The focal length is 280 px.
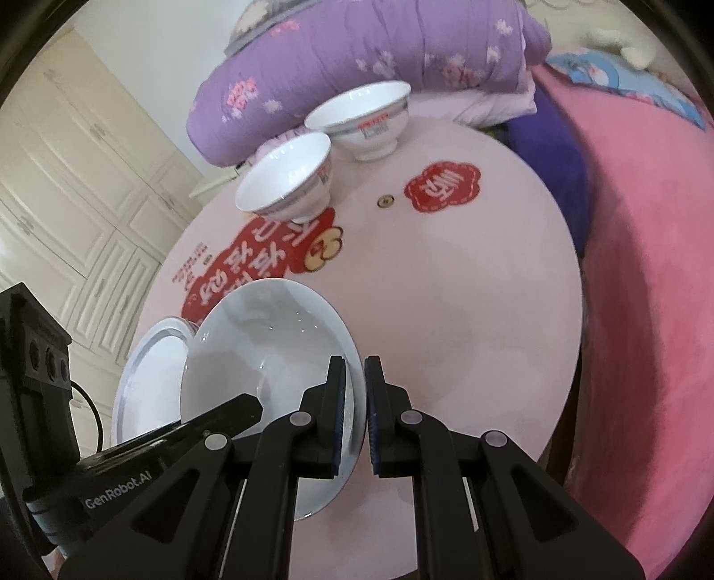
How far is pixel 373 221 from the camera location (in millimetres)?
239

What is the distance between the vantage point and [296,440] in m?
0.07

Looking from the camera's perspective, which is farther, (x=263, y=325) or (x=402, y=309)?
(x=402, y=309)

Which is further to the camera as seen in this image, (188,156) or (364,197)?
(188,156)

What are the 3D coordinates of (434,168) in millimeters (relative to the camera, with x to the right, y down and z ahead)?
(82, -122, 242)

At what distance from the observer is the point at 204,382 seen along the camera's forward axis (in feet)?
0.46

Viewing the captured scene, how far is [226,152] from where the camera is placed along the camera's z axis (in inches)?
26.92

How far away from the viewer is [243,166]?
122.3 cm

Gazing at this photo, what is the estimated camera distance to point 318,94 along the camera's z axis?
486 millimetres

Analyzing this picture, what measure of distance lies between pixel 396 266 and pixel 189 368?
15.8cm

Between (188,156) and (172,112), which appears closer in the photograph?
(172,112)

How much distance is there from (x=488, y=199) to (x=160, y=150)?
2.21 meters

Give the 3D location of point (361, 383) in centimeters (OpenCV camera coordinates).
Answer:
(0.4, 3.3, 9.8)

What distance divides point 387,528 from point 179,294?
377 millimetres

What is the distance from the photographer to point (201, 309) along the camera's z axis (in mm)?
293

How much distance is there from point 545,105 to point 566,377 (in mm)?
663

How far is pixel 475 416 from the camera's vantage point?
12.7 centimetres

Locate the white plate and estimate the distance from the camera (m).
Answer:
[268,338], 0.152 m
